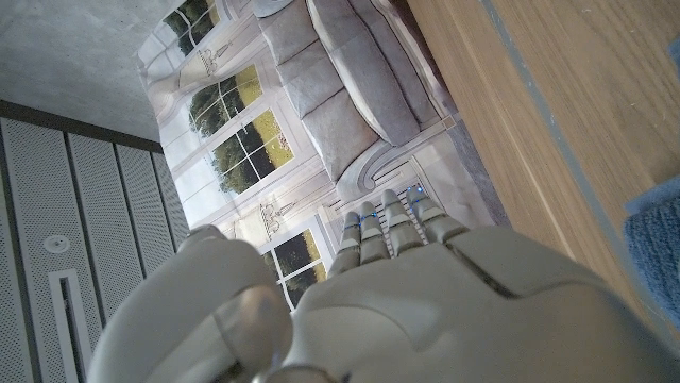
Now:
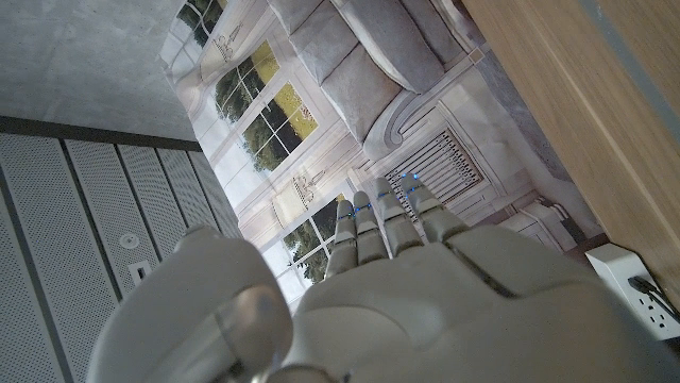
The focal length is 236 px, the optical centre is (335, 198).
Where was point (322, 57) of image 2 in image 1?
[307, 93]
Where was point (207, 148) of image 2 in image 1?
[171, 158]
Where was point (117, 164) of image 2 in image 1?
[62, 154]
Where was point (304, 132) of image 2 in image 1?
[279, 161]
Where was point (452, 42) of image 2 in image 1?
[428, 105]
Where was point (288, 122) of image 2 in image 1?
[263, 148]
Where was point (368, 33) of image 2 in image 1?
[353, 81]
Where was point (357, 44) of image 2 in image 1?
[342, 88]
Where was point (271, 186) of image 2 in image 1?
[235, 209]
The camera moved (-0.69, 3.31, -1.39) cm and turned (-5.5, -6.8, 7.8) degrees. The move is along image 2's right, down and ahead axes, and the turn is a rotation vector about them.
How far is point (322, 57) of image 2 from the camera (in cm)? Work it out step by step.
Match in image 1: (307, 93)
Lens distortion: small, but non-square pixels can throw off triangulation
Depth ≈ 65.4 cm
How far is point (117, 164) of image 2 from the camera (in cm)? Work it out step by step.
Match in image 1: (62, 154)
Lens distortion: small
Without the rotation = (62, 154) rotated by (5.5, 6.8, -7.8) degrees = (112, 169)
Disparity in x = 112 - 117 = -5 px, too small to triangulate
Depth ≈ 130.6 cm
